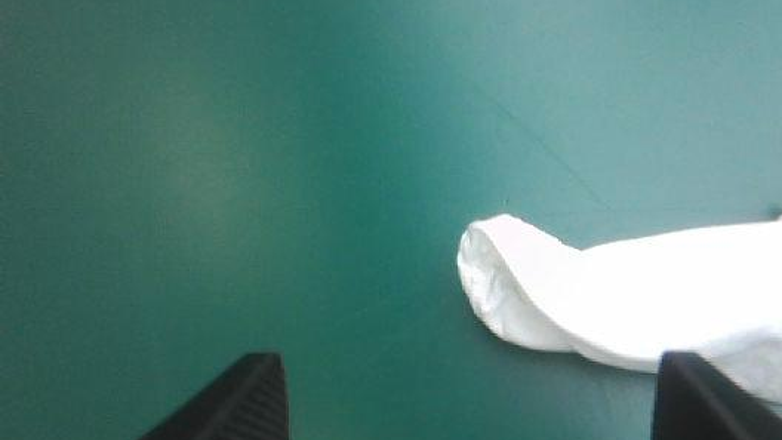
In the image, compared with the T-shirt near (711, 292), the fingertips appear lower.
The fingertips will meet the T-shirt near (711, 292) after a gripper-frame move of 107 millimetres to the right, 76 millimetres down and 187 millimetres forward.
